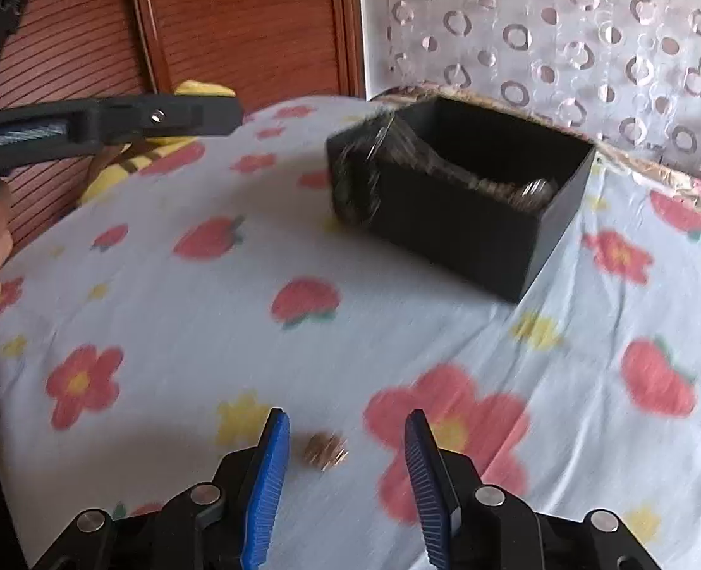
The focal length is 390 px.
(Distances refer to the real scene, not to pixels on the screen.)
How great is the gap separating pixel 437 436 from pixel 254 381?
0.265 feet

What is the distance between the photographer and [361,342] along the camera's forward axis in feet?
0.575

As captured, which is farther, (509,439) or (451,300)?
(451,300)

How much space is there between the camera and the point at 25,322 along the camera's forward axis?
0.672 feet

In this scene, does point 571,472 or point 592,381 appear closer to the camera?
point 571,472

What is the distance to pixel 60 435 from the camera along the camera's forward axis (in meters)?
0.141

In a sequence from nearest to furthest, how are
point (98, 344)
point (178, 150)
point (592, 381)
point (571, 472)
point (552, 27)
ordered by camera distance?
1. point (571, 472)
2. point (592, 381)
3. point (98, 344)
4. point (178, 150)
5. point (552, 27)

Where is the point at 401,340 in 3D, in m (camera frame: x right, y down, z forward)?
(0.023, 0.025, 0.174)

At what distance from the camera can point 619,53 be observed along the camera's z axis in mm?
1272

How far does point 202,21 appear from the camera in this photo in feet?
2.449

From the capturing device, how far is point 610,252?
21.5cm

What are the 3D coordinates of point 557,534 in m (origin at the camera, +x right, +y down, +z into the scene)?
(0.046, 0.053, 0.064)

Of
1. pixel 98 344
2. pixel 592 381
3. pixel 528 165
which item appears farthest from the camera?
pixel 528 165

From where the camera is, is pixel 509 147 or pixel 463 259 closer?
pixel 463 259

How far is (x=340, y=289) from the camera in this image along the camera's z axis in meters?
0.202

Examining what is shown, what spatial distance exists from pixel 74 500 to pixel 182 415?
67mm

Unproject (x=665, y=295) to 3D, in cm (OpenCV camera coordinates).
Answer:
(19.7, 0.0, 18.5)

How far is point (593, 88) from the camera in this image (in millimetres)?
1474

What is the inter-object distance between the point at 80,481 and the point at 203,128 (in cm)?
16.1

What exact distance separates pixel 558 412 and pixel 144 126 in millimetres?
194

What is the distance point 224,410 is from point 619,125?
2.127 meters

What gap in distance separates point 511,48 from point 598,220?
1907 millimetres

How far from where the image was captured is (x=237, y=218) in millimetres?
264
